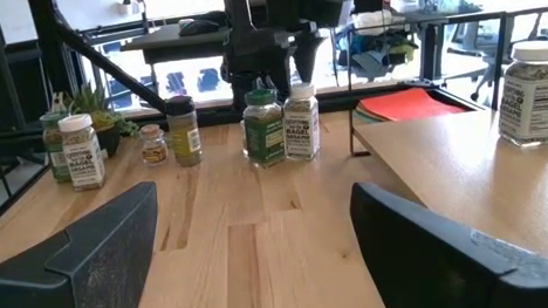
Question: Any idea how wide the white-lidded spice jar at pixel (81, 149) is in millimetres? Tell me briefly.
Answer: Just about 49 mm.

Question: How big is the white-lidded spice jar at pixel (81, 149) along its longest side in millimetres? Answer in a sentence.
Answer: I make the white-lidded spice jar at pixel (81, 149) about 110 mm.

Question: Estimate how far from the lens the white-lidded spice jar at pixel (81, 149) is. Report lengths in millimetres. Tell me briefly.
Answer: Depth: 549 mm.

